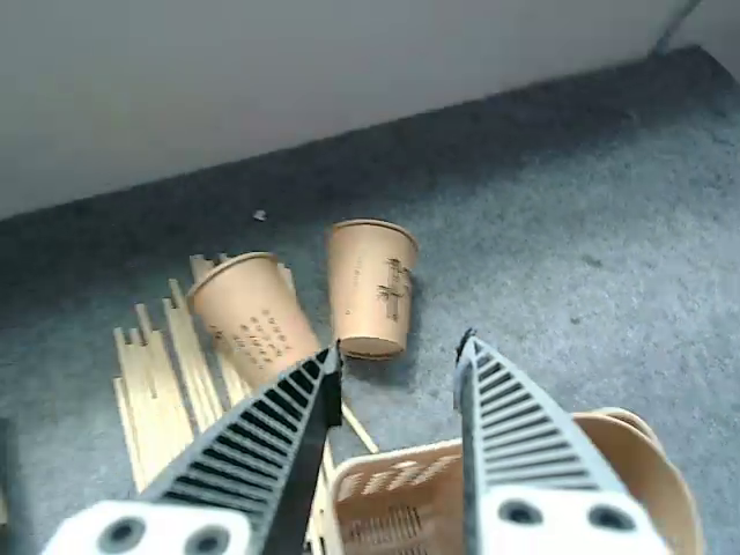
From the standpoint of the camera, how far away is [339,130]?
0.537 meters

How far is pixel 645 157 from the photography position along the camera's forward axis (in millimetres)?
565

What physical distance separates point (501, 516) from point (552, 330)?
392 millimetres

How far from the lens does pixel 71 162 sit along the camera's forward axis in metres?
0.448

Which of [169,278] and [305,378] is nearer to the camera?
[305,378]

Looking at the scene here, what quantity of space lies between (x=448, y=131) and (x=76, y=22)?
1.138 feet

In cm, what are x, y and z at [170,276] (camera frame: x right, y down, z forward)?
(-16.7, 0.1, 43.8)

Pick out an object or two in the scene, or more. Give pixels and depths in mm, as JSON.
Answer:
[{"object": "wooden chopsticks", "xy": [152, 382], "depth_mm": 390}]

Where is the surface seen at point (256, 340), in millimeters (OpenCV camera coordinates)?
(-79, 45, 361)

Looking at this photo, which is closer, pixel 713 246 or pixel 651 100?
pixel 713 246

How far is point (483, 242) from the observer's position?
48.5 cm

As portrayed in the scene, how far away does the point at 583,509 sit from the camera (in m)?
0.075

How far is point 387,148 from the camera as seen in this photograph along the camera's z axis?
53.6cm

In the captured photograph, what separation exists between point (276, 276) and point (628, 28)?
1.663 feet

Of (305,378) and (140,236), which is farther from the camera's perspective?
(140,236)

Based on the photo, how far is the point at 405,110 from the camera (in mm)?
555

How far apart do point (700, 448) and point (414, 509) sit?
22.7 centimetres

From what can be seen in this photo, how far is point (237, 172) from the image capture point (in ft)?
1.648
